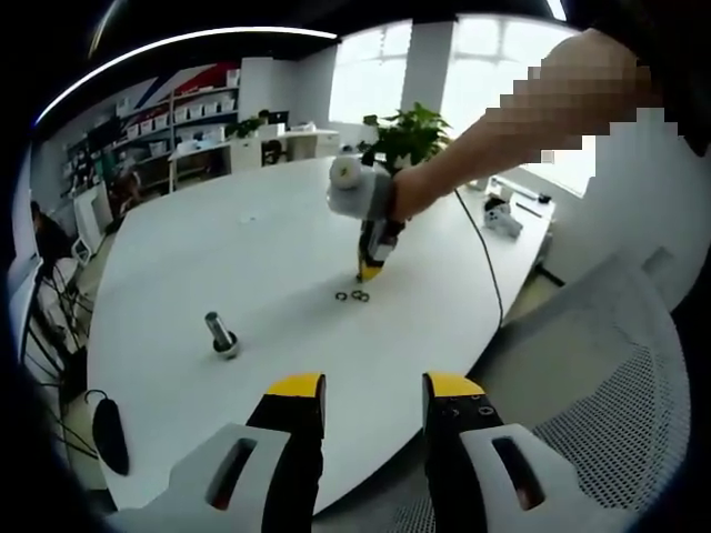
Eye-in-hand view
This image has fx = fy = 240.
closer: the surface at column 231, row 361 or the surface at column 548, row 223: surface at column 231, row 361
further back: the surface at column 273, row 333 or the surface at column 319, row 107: surface at column 319, row 107
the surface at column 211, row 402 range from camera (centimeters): 19.9
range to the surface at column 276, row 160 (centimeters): 350.3
